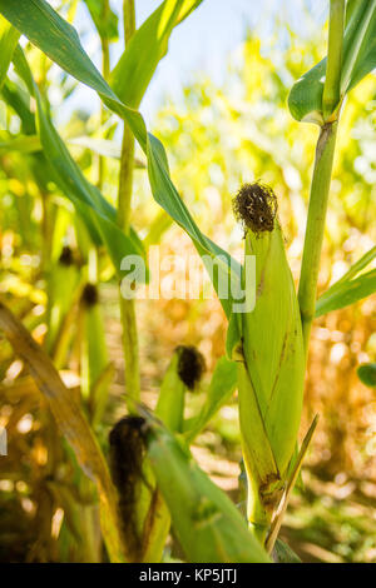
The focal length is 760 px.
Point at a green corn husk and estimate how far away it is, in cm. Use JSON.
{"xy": [267, 359], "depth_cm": 60.0}
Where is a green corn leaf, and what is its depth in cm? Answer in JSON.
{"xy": [77, 180], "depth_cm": 74.0}
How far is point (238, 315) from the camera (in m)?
0.614
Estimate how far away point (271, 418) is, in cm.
60.6
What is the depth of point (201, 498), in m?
0.502
